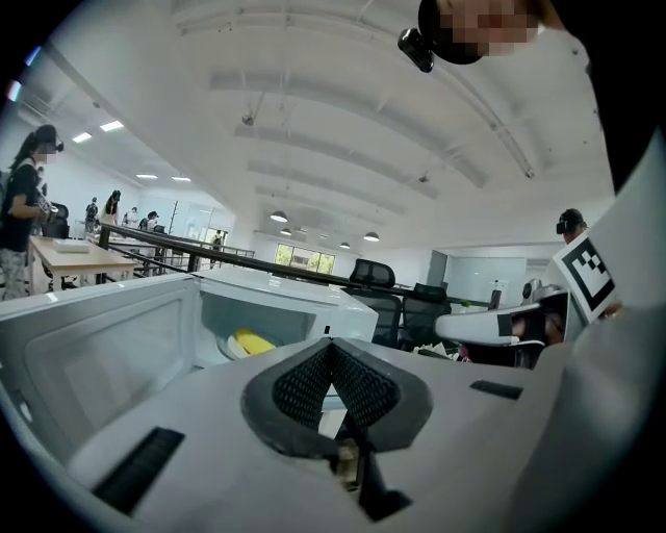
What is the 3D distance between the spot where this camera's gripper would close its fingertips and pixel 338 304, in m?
0.25

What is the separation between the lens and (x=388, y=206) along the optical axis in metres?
4.78

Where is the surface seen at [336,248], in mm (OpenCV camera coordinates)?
(192, -634, 6627)

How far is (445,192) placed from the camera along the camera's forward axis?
3.33m

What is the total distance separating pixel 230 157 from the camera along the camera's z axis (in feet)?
10.44

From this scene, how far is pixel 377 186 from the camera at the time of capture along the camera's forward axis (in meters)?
4.11

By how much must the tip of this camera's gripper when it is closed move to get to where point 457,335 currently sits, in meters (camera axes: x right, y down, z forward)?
(0.110, 0.015, 0.008)

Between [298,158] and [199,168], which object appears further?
[298,158]

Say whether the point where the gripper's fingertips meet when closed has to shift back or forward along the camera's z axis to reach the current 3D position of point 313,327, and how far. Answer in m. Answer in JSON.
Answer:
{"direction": "forward", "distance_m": 0.240}

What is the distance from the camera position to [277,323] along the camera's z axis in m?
0.53

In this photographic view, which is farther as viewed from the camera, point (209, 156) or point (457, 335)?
point (209, 156)

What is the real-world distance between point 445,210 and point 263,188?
600.4 centimetres

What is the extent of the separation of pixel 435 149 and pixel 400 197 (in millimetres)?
1980

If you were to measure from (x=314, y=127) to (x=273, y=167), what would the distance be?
189.7cm

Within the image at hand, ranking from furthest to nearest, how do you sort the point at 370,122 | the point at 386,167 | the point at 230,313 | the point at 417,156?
the point at 386,167, the point at 417,156, the point at 370,122, the point at 230,313

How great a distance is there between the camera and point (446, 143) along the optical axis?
2022 mm

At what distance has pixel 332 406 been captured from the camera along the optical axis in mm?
332

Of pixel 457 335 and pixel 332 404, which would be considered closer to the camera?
pixel 457 335

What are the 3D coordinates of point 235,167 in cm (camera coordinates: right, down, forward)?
(-268.9, -268.8, 359.1)

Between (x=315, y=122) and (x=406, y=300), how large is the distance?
3.42 metres

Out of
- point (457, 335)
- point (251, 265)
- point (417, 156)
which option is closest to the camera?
point (457, 335)

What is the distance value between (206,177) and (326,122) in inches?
109.94

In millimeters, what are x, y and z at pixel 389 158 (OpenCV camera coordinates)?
(1284, -2332, 3020)

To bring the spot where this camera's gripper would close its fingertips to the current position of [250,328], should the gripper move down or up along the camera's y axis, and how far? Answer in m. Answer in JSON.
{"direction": "down", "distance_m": 0.174}

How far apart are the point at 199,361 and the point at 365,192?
16.434ft

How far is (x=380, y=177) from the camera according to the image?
3.70m

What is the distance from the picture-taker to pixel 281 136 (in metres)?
2.87
